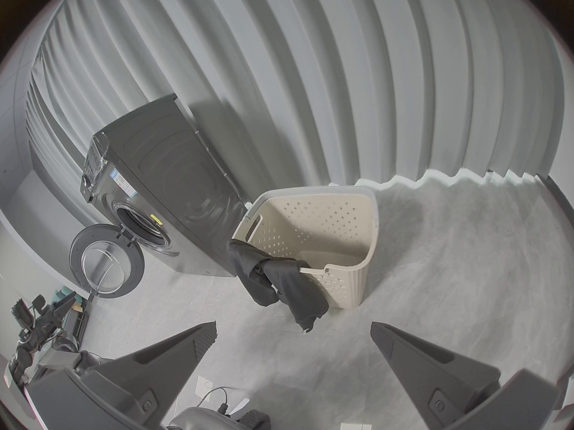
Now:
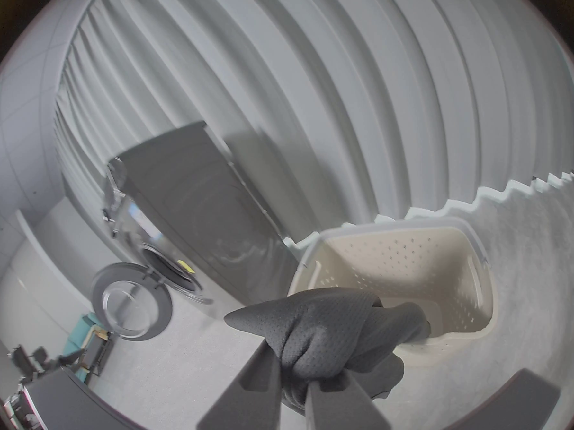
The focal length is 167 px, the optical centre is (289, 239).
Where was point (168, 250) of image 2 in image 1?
[142, 207]
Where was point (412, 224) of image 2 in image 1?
[333, 189]
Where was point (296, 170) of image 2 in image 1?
[256, 139]
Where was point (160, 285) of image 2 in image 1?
[132, 242]
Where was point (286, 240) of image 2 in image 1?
[246, 202]
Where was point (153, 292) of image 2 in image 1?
[126, 249]
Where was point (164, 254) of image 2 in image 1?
[138, 211]
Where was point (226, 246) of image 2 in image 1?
[190, 203]
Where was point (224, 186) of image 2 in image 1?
[189, 152]
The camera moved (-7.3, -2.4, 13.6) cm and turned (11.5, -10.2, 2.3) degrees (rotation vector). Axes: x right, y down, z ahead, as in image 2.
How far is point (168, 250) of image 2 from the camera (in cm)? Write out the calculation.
In image 1: (142, 207)
Lens distortion: too large to triangulate
Depth by eye: about 42.9 cm
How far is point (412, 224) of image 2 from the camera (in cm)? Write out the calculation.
In image 1: (333, 189)
Lens distortion: too large to triangulate
Depth by eye: about 33.1 cm
